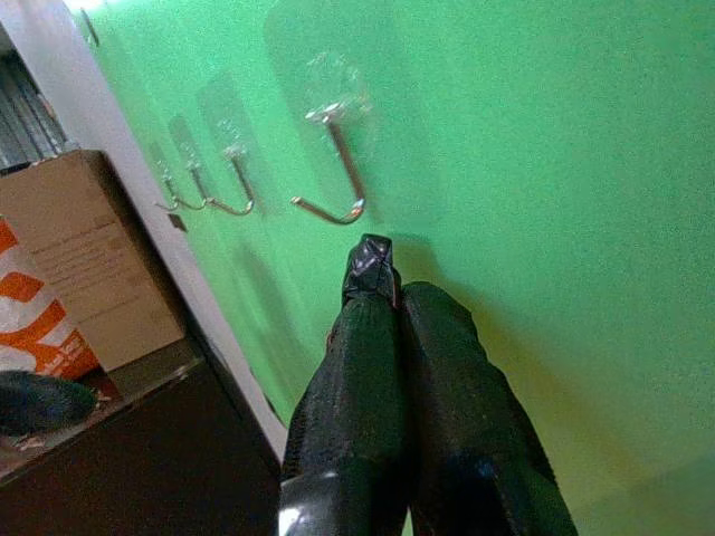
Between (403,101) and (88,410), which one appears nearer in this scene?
(403,101)

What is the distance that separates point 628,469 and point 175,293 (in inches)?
36.08

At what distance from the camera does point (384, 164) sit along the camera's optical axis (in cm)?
10.3

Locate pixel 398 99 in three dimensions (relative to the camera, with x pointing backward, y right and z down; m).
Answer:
(-0.089, 0.008, -0.033)

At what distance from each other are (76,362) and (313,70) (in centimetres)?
94.7

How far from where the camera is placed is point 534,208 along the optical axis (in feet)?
0.242

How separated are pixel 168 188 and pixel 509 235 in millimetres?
373

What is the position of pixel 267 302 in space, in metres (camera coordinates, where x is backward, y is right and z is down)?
(-0.271, -0.054, 0.023)

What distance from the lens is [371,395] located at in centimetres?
6.5

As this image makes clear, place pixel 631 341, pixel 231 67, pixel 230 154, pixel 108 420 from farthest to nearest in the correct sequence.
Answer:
1. pixel 108 420
2. pixel 230 154
3. pixel 231 67
4. pixel 631 341

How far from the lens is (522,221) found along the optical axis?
7.7 cm

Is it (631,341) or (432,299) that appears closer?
(631,341)

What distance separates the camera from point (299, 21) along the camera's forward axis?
10.4 cm

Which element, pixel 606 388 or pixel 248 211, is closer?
pixel 606 388

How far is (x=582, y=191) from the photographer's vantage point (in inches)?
2.57

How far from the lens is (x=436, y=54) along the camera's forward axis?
0.076m

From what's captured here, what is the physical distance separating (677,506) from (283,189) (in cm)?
13.7

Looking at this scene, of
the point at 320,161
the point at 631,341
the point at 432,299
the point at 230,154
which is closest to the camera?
the point at 631,341

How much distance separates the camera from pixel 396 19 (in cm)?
8.0

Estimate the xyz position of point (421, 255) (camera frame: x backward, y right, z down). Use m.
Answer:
(-0.107, 0.016, -0.002)

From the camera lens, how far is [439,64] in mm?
76

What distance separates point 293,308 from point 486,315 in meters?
0.143

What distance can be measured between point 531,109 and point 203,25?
133 mm
